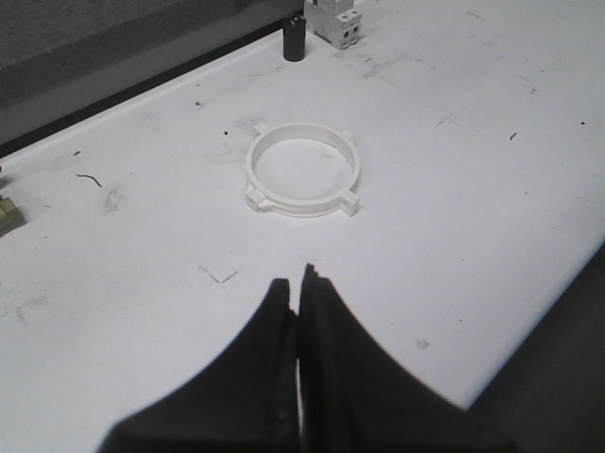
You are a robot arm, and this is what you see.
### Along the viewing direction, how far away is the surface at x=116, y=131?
~52.6cm

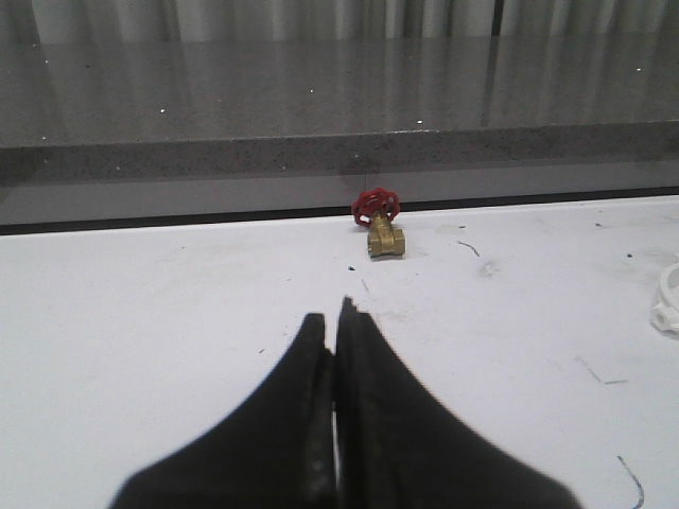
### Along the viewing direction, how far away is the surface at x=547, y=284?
~46.5cm

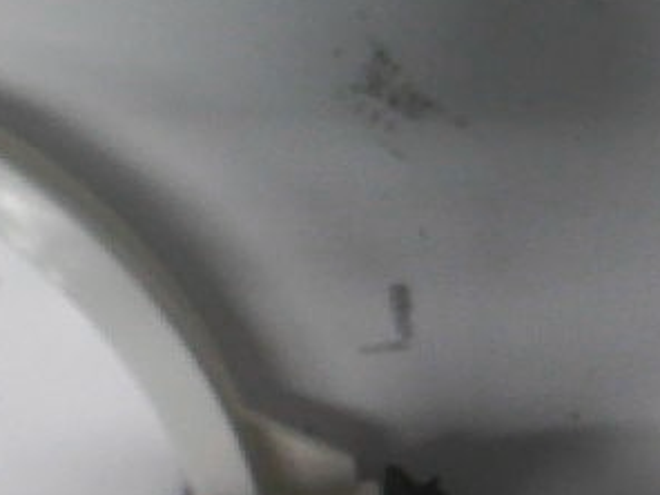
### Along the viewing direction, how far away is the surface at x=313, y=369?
~12.9cm

